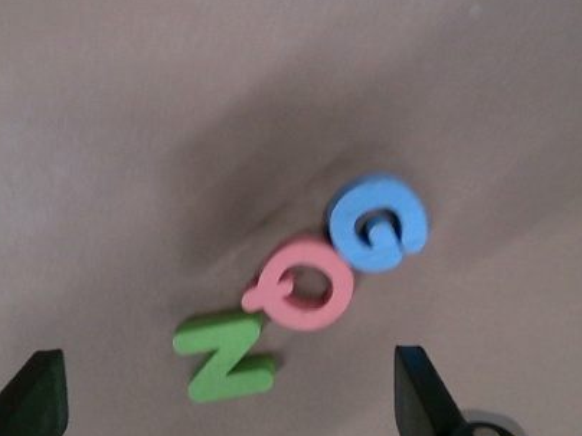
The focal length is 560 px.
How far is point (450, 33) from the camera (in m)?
0.177
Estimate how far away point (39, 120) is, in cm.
18.7
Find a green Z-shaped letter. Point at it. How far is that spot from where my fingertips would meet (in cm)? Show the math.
Where the fingertips would meet: at (230, 357), depth ≈ 16.4 cm
Green Z-shaped letter: at (226, 376), depth ≈ 20.2 cm
Ahead = object depth − fingertip depth = 20.2 − 16.4 = 3.8 cm
Right of the fingertips ≈ -0.4 cm
Down from the fingertips ≈ 2.1 cm
Distance = √(ahead² + right² + down²) = √(3.8² + (-0.4)² + 2.1²) = 4.4 cm
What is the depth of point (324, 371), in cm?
21.0
